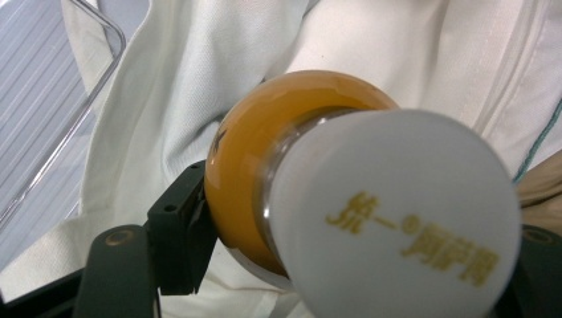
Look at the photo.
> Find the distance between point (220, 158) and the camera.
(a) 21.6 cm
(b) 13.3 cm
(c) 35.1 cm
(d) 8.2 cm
(d)
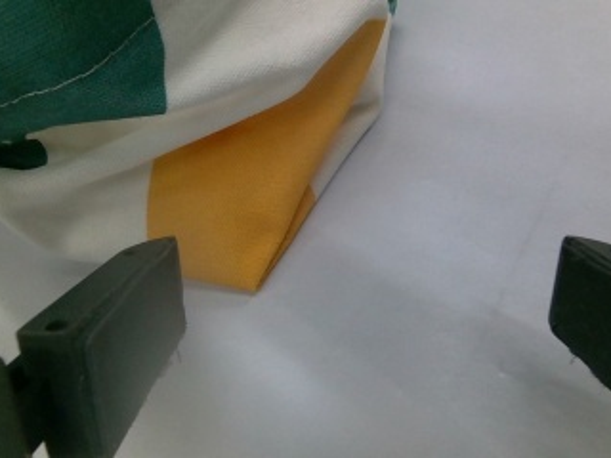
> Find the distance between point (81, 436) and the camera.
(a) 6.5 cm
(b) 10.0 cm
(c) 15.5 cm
(a)
